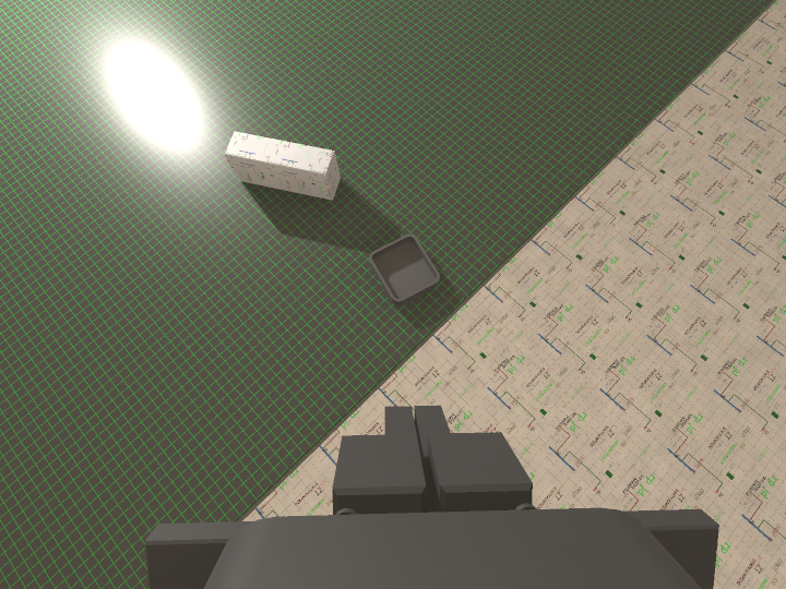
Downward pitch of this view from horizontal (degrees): 70
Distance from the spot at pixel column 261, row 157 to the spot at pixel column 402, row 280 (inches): 8.3
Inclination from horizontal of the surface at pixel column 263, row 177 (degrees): 90
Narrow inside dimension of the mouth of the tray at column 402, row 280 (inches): 2.1
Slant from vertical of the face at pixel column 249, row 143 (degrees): 90
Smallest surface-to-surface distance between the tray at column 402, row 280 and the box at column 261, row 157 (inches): 3.6
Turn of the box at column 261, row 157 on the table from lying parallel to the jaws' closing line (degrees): 15
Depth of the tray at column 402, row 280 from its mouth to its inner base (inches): 0.5
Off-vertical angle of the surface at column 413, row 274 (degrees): 90
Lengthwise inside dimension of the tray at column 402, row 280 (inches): 2.4
